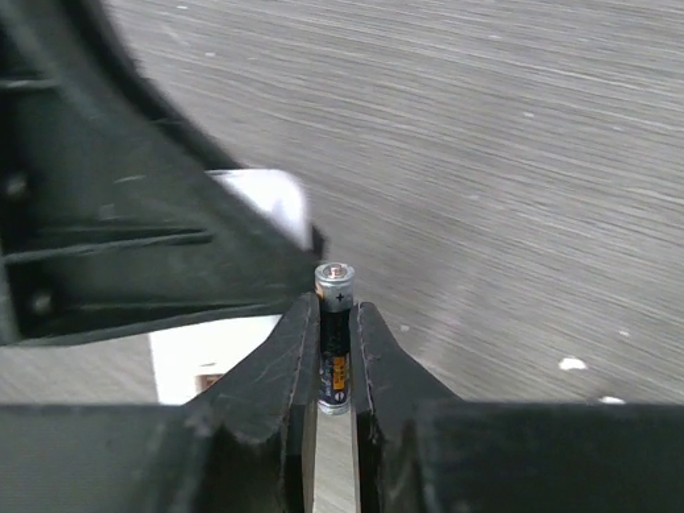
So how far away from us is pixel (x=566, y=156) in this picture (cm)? Around 28.9 centimeters.
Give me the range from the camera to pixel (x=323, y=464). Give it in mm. 296 millimeters or so.
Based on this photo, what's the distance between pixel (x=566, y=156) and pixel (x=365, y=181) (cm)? About 10.9 centimeters, straight-line.
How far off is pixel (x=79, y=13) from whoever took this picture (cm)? It's 15.3 centimeters away.
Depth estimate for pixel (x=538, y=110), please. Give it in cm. Around 30.1 centimeters.
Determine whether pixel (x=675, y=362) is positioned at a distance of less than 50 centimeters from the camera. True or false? True
